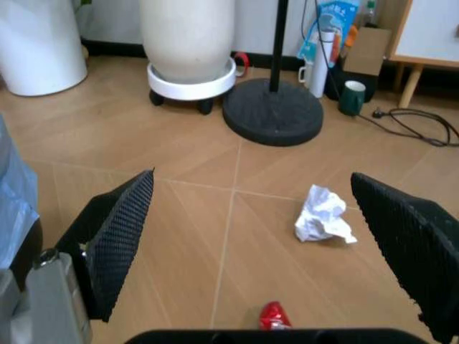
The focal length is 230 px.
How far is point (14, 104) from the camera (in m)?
1.003
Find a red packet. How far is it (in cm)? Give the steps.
Location: (274, 315)
Opposite edges: (259, 315), (286, 315)
Span in pixels = 286 - 259 = 27 px
Physical span ≈ 4.8 cm
Distance from the camera = focal length * physical span / span in pixels = 230 * 4.8 / 27 = 40.9 cm
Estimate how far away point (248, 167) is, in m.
0.764
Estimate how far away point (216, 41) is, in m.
0.858
